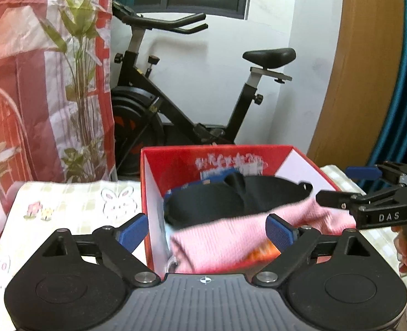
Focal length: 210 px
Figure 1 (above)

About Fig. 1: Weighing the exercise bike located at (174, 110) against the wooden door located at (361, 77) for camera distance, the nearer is the wooden door.
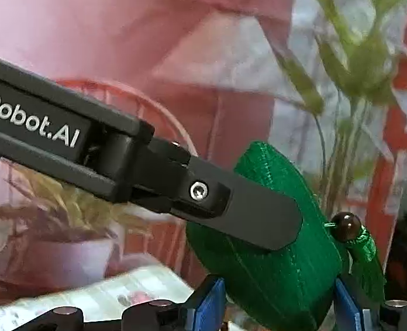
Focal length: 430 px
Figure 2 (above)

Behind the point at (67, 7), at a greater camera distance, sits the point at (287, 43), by 16cm.
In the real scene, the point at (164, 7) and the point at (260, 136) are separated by 28cm, point to point.
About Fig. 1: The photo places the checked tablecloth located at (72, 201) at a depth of 37cm.
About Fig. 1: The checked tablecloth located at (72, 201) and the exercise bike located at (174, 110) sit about 72cm from each other.
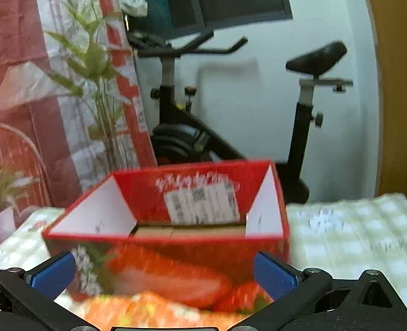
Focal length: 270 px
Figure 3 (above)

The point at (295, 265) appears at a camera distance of 38cm.
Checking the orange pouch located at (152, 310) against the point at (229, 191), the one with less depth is the orange pouch located at (152, 310).
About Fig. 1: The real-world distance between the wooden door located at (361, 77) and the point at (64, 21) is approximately 99cm.
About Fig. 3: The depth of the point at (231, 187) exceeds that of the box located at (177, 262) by 20cm.
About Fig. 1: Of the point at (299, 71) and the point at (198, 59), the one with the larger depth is the point at (198, 59).
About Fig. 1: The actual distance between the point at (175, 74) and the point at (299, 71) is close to 71cm.
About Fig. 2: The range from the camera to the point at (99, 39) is 60cm.
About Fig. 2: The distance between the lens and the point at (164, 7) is 62cm.
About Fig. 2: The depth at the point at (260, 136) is 76cm.
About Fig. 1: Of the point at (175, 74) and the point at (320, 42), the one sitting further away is the point at (175, 74).
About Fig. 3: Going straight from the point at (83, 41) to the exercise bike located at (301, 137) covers 86cm.
